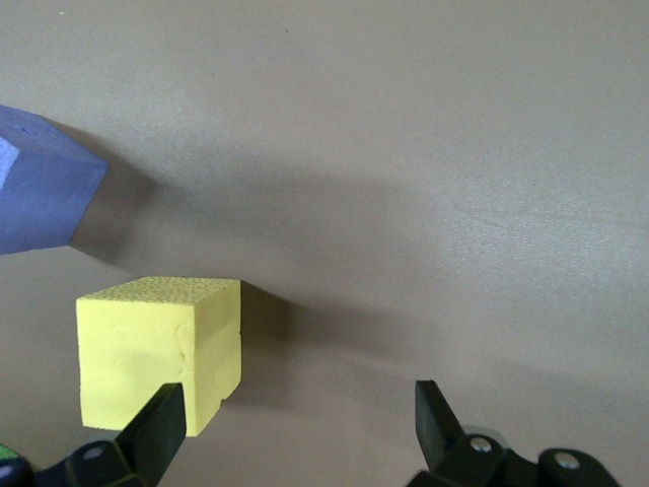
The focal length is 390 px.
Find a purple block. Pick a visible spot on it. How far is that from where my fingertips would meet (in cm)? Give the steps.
Where the fingertips would meet: pixel (301, 388), depth ≈ 16.4 cm
Purple block: pixel (42, 194), depth ≈ 19.9 cm
Ahead = object depth − fingertip depth = 19.9 − 16.4 = 3.5 cm
Right of the fingertips ≈ -13.5 cm
Down from the fingertips ≈ -8.6 cm
Straight-line distance = √(ahead² + right² + down²) = √(3.5² + (-13.5)² + (-8.6)²) = 16.4 cm
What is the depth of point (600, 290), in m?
0.202
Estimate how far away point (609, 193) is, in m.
0.197
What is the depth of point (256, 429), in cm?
23.6
